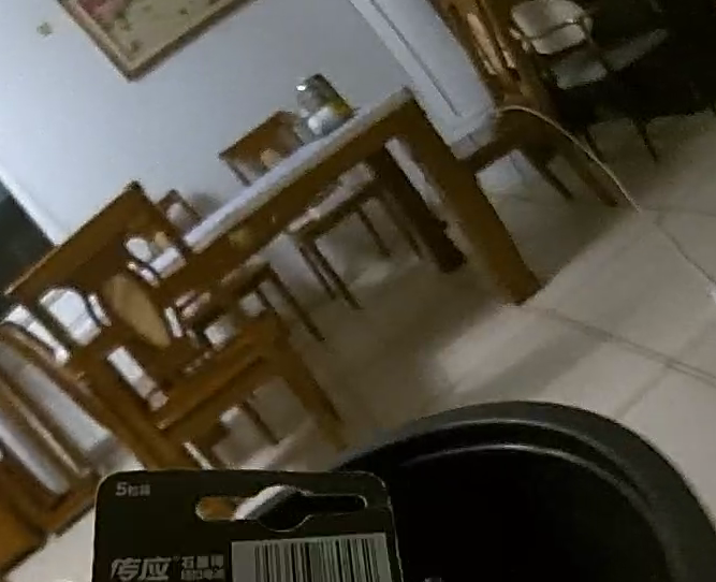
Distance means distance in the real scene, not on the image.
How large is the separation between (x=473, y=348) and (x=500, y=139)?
0.911 meters

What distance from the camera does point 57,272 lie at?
1.565 m

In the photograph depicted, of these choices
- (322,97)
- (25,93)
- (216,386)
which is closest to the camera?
(216,386)

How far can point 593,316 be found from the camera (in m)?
1.892

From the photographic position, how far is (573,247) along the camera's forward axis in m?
2.378

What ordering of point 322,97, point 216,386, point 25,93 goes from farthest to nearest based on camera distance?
point 25,93
point 322,97
point 216,386

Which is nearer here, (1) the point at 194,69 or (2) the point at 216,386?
(2) the point at 216,386

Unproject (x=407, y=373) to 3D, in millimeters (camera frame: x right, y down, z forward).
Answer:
(171, 278, 2287)

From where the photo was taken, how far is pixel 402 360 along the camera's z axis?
241.8 cm

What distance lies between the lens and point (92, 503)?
3.183 meters

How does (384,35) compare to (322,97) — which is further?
(384,35)

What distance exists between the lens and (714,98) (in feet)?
9.060

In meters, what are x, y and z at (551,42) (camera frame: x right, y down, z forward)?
(0.849, -1.090, 2.653)

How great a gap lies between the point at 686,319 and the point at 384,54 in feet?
8.844

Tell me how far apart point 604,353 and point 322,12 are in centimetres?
281.1

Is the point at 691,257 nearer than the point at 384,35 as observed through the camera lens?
Yes

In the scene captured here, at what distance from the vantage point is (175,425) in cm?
175.9

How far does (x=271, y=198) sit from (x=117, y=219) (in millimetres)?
570

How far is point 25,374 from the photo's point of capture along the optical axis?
3.399m

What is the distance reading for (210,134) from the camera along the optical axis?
3.662 metres

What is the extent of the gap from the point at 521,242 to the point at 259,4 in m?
2.089

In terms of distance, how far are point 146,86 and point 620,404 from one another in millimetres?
3075

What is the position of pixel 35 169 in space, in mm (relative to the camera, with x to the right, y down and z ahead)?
(-1766, -764, 3434)
